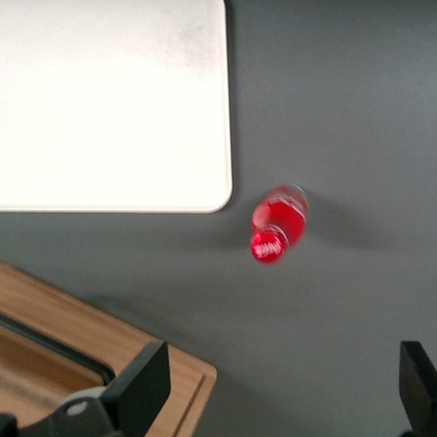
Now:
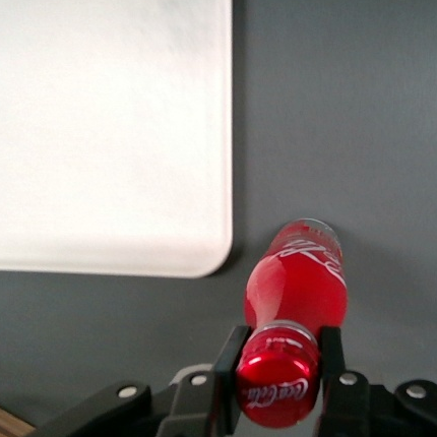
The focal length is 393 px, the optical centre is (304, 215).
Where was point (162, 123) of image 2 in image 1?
[183, 113]
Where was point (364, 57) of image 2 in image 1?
[312, 69]
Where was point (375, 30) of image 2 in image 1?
[318, 52]
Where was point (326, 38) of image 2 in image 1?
[287, 56]
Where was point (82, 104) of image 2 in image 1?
[129, 101]
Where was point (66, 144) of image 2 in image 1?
[120, 128]
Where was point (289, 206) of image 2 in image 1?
[267, 166]
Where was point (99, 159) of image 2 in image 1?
[142, 137]
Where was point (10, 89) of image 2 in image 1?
[81, 92]
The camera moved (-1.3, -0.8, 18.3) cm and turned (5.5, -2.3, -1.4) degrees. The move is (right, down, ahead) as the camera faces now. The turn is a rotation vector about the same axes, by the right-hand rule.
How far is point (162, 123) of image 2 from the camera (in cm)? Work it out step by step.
Match in image 1: (183, 113)
Lens distortion: small
Corrected for the turn = (183, 113) rotated by (-5.5, 2.3, 1.4) degrees = (204, 151)
Disparity in x = 204 - 162 = 42 px
Pixels from centre = 204 - 304 = -100 px
Depth = (focal length * move right - pixels from centre * move ahead) / disparity = (393 * (-1.3) - (-100) * 18.3) / 42 = (-510.9 - (-1830)) / 42 = 1319.1 / 42 = 31.4 cm
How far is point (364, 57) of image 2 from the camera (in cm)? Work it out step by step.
Match in image 1: (312, 69)
Lens distortion: small
Corrected for the turn = (312, 69) rotated by (-5.5, 2.3, 1.4) degrees = (330, 111)
Disparity in y = 111 - 57 = 54 px
Pixels from centre = 111 - 215 = -104 px
Depth = (focal length * move down - pixels from centre * move ahead) / disparity = (393 * (-0.8) - (-104) * 18.3) / 54 = (-314.4 - (-1903.2)) / 54 = 1588.8 / 54 = 29.4 cm
